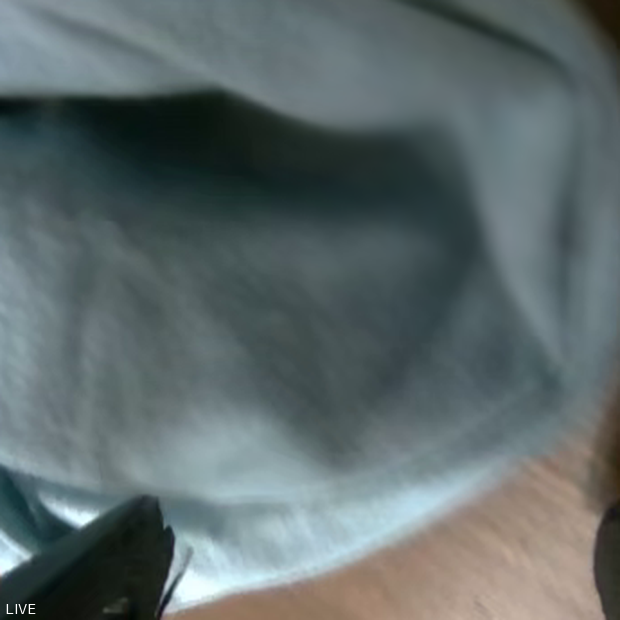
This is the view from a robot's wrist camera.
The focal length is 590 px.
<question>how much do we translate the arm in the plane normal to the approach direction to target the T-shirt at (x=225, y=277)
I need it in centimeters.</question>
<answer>Left by 2.5 centimetres / up by 3.7 centimetres.</answer>
